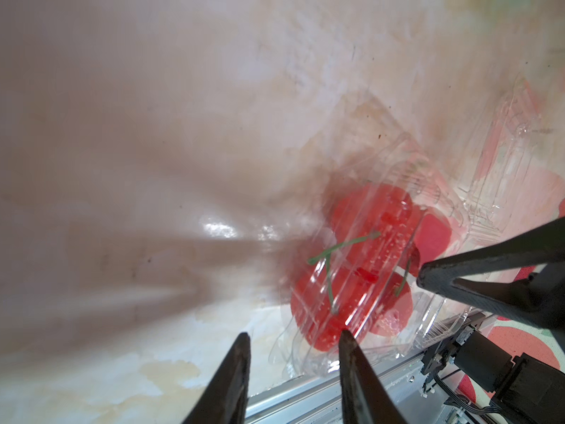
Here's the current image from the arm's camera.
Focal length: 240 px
Q1. quick q: the spot at (71, 180) farther from cam than the spot at (554, 75)? Write 1 for yes and 0 for no.
A1. 0

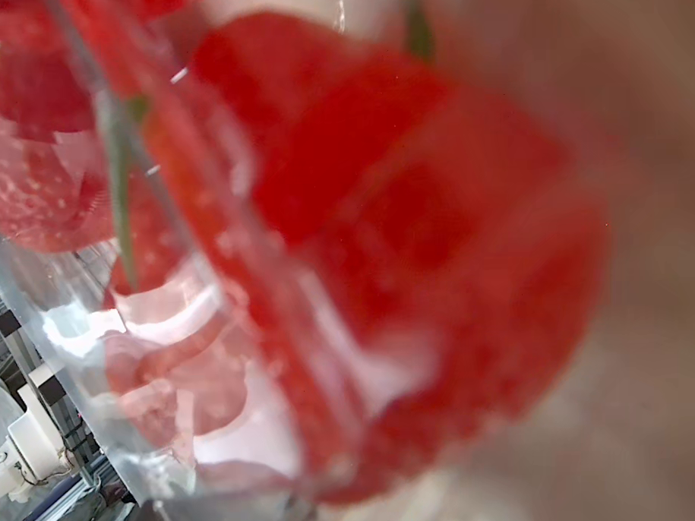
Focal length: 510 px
Q2. quick q: the spot at (361, 2) farther from cam than the spot at (0, 488)? Write 1 for yes and 0 for no.
A2. 0

